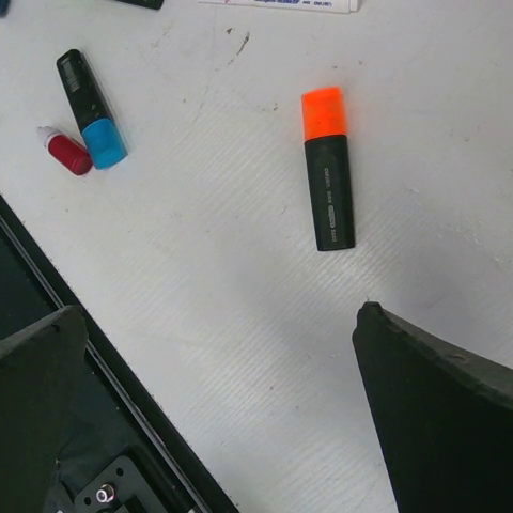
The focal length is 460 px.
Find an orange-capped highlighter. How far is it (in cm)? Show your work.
Location: (321, 102)
Edges: (321, 88), (335, 249)
Apparent size = sqrt((335 - 321)**2 + (249 - 88)**2) = 162 px
True size ~ 10.5 cm
Distance = focal length * true size / apparent size = 460 * 10.5 / 162 = 29.8 cm
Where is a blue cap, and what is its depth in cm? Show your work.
Location: (100, 136)
Edges: (94, 122), (112, 164)
Apparent size = sqrt((112 - 94)**2 + (164 - 122)**2) = 46 px
True size ~ 3.5 cm
Distance = focal length * true size / apparent size = 460 * 3.5 / 46 = 35.0 cm
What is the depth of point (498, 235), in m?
0.27
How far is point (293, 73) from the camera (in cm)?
32.2
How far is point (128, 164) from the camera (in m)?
0.37
